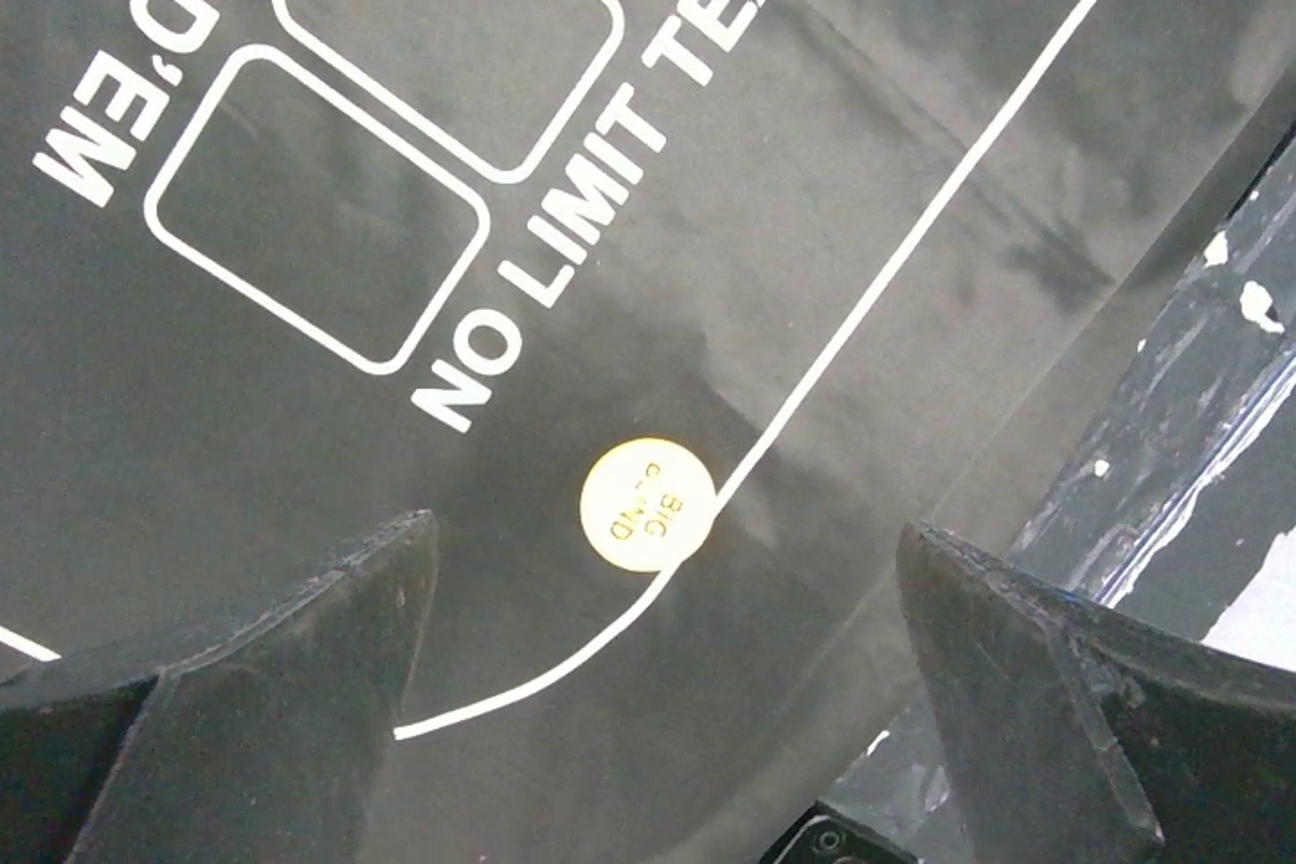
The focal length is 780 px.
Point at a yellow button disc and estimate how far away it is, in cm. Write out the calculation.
Position in the image: (647, 506)
Edges: (578, 505), (713, 505)
Size in the image = 713 - 578 = 135 px
True size: about 5.1 cm
Distance = focal length * true size / size in the image = 780 * 5.1 / 135 = 29.5 cm
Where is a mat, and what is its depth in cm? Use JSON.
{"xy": [935, 144], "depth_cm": 28.0}
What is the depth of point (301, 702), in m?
0.098
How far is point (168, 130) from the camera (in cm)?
24.4
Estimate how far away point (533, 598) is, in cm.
29.7
